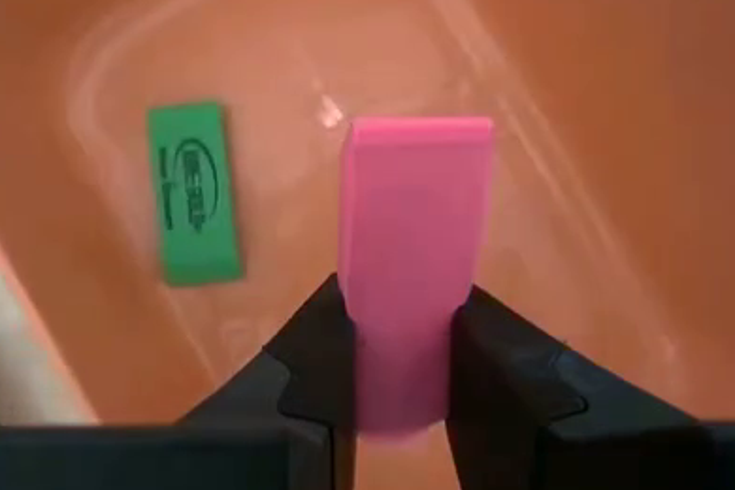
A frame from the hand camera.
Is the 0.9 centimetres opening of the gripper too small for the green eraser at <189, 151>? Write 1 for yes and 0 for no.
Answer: 1
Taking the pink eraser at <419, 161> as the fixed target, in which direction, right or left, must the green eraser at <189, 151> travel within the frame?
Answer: Right
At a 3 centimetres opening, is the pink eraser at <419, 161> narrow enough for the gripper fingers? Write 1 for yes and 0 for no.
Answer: 1
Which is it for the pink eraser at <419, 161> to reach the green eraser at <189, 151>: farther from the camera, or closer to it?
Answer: Farther
